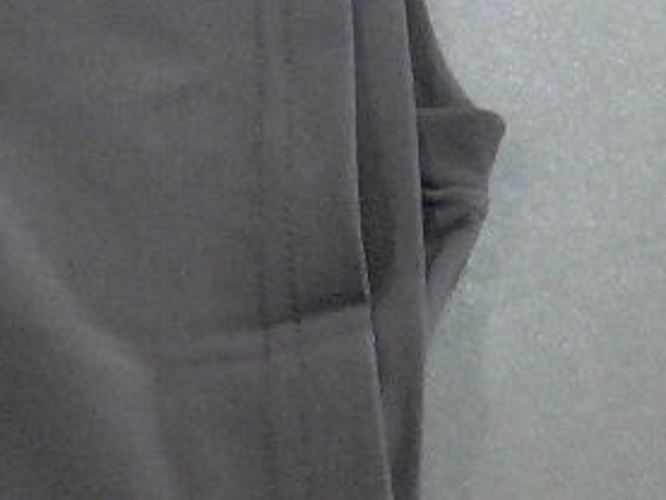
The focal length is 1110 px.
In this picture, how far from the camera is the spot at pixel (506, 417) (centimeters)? 21.0 centimeters from the camera.
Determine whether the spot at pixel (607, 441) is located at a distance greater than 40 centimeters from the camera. no
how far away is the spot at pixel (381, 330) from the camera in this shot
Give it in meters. 0.211 meters from the camera.
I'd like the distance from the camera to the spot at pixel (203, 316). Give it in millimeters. Looks like 210 millimeters.
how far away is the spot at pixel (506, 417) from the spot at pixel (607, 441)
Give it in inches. roughly 0.7 inches
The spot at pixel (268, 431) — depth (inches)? Estimated at 7.9 inches.
